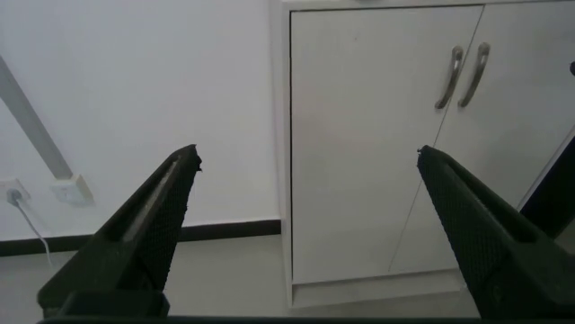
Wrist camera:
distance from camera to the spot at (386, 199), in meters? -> About 0.637 meters from the camera.
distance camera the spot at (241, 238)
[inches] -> I'd say 42.6 inches.
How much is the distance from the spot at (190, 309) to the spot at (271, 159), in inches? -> About 21.1 inches, straight-line.
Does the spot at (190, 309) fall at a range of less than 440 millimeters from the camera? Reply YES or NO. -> NO
